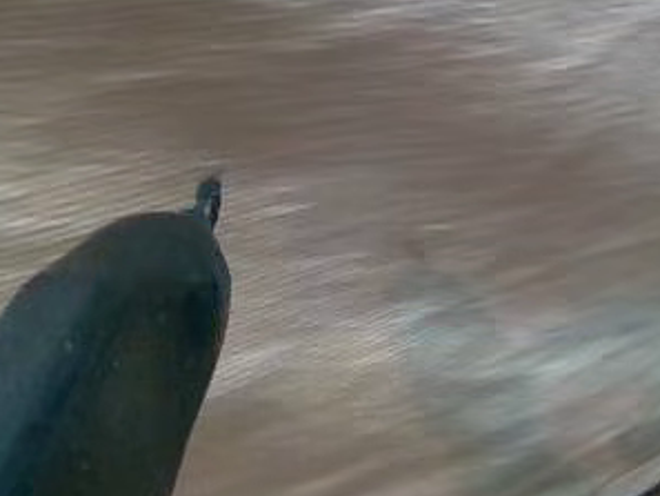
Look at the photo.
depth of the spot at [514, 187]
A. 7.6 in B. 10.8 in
A
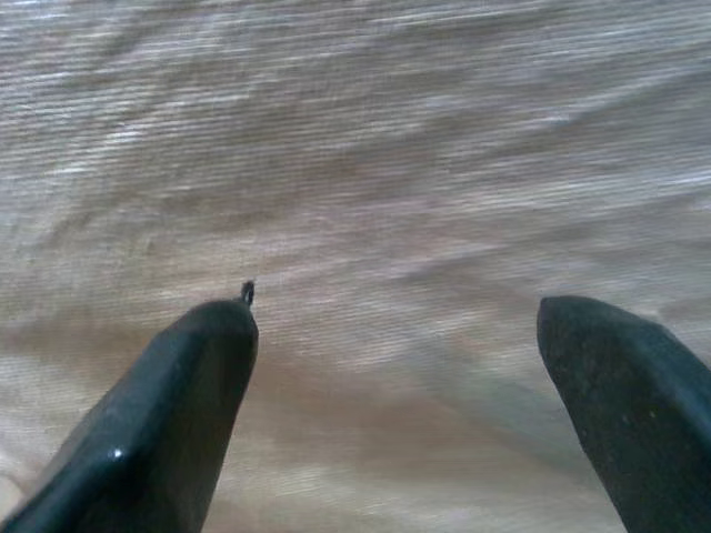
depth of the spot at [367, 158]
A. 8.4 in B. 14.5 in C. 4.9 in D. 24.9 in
C
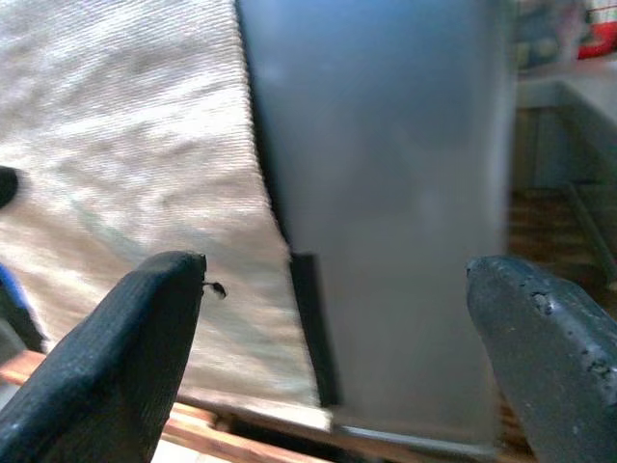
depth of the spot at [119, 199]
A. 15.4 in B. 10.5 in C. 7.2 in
B
